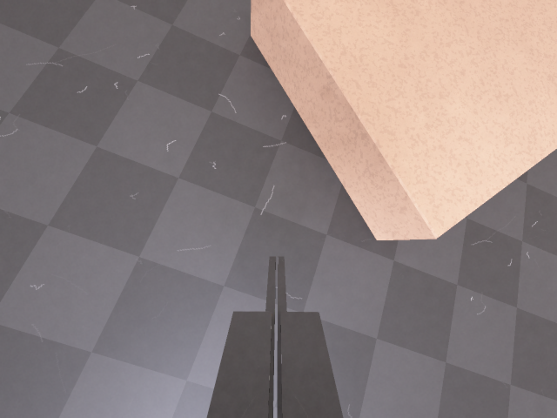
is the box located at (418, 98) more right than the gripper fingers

Yes

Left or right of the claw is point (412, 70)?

Right

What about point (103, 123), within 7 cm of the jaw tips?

No

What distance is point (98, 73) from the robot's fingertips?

6.4 in

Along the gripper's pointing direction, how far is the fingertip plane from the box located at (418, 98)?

1.2 in

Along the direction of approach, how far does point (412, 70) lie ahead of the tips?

1.5 in

